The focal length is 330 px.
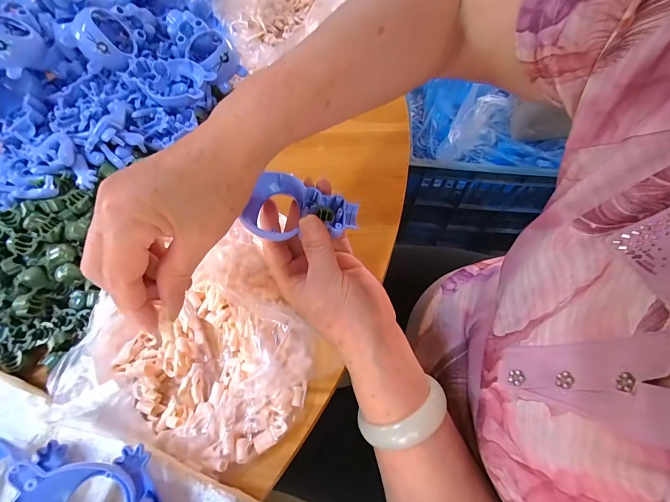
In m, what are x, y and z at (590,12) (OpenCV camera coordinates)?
(0.142, -0.132, 0.182)

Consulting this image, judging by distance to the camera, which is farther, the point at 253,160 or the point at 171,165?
the point at 253,160

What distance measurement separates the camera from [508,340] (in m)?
0.263

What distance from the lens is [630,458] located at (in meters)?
0.161

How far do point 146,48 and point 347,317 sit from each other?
41.4 cm

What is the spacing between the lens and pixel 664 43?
0.168m

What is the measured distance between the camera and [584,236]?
21.2cm

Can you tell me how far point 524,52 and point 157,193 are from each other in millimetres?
240

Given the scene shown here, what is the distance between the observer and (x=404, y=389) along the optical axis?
0.235m

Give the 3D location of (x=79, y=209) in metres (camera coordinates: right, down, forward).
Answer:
(-0.231, -0.038, 0.299)

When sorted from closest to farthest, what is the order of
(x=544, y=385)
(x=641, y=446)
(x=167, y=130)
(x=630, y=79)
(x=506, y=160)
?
1. (x=641, y=446)
2. (x=630, y=79)
3. (x=544, y=385)
4. (x=167, y=130)
5. (x=506, y=160)

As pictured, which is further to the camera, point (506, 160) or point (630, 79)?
point (506, 160)

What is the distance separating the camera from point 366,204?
328 millimetres

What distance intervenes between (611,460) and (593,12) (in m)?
0.236

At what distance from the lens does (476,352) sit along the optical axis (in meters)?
0.319

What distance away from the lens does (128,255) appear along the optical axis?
0.164m

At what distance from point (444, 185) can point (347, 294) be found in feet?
2.396

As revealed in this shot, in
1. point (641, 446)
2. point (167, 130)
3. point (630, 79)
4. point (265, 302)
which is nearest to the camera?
point (641, 446)

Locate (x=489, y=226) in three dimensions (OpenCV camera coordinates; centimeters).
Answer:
(47.5, -7.4, 101.4)

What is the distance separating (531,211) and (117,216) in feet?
3.299

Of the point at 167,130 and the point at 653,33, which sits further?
the point at 167,130

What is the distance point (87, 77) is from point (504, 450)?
1.692 feet

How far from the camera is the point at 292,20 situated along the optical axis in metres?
0.463
